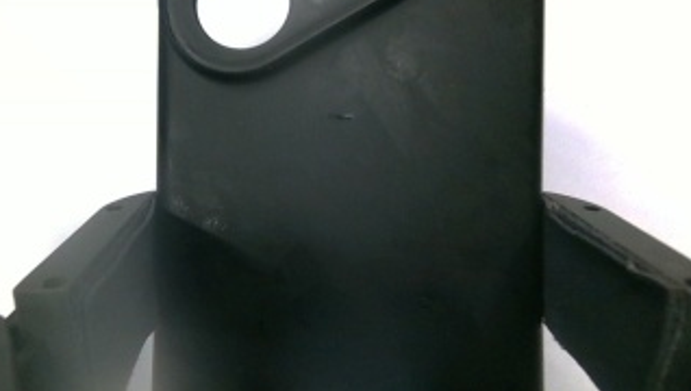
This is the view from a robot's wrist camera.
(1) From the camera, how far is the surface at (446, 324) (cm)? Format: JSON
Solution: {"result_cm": 7.8}
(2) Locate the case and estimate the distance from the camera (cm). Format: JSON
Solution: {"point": [353, 148], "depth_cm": 7.5}
